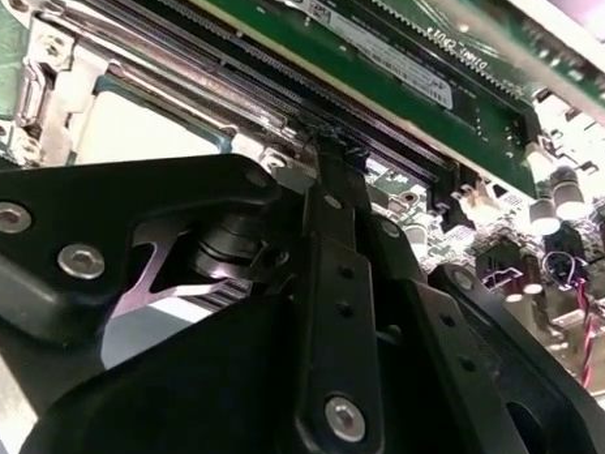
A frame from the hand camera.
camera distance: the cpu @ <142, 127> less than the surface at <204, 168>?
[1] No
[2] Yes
1
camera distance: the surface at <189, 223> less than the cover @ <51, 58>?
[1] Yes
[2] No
1
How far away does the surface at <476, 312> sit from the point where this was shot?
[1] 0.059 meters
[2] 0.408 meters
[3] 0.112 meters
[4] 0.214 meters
3
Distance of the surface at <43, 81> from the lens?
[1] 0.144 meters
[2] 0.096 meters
1
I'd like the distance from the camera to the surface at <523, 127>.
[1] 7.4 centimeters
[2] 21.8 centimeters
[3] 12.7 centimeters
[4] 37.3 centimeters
3
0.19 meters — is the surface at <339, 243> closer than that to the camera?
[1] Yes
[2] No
1
